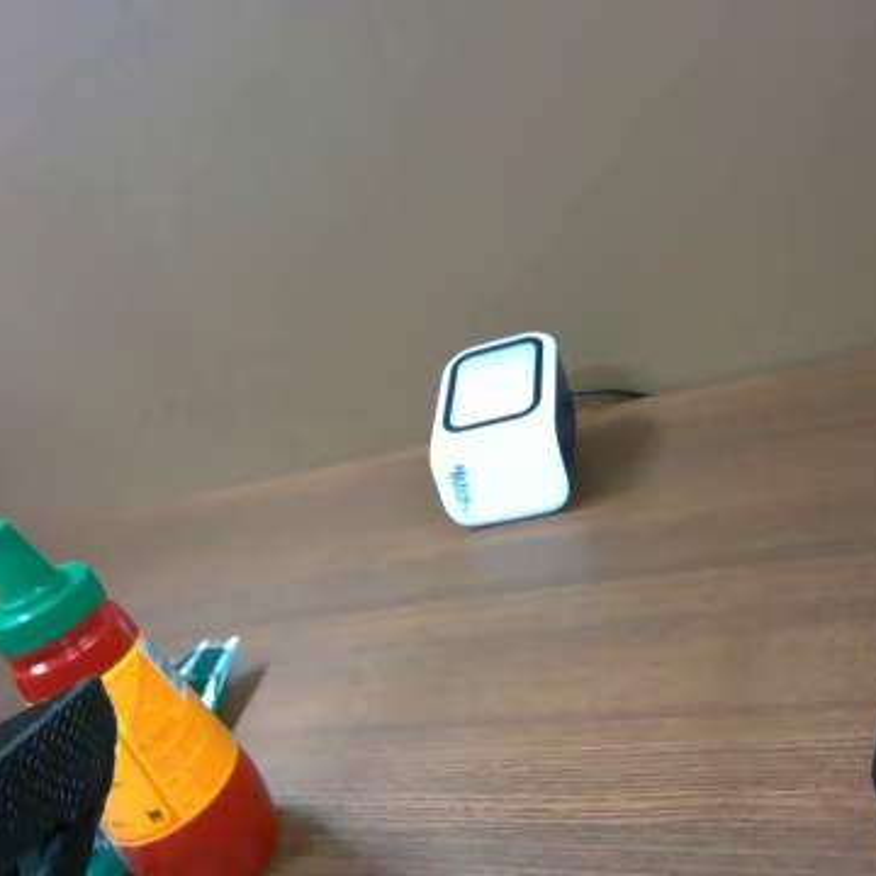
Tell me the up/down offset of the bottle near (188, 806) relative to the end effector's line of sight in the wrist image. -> In the end effector frame, the vertical misalignment between the approach axis and the bottle near (188, 806) is 0.190 meters down.
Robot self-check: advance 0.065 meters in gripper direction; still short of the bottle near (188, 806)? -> yes
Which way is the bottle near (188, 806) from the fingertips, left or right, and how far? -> The sideways correction needed to align the end effector with the bottle near (188, 806) is 0.122 meters to the left.
